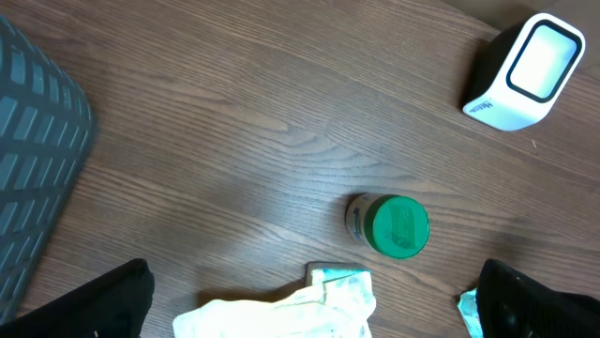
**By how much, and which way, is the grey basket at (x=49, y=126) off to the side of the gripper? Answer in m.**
left 0.191 m

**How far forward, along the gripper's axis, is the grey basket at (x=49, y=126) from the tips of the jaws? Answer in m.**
roughly 0.149 m

